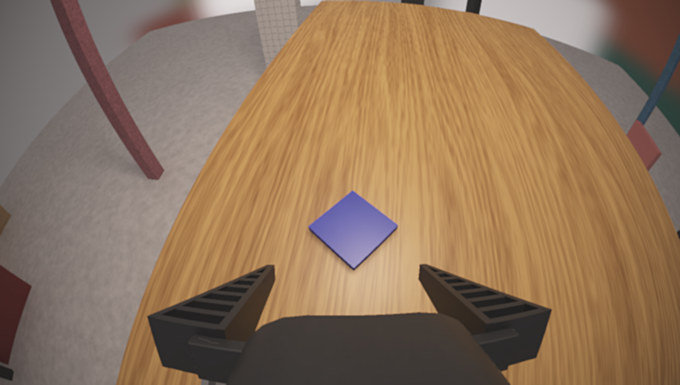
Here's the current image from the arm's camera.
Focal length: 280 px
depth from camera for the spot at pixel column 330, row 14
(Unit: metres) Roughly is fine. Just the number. 0.79
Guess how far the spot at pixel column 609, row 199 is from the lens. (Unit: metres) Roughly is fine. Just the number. 0.31
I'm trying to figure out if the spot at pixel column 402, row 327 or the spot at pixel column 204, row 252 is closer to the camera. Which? spot at pixel column 402, row 327
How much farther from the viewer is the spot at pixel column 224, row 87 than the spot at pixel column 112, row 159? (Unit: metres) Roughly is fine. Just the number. 0.46
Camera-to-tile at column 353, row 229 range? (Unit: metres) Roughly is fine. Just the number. 0.30
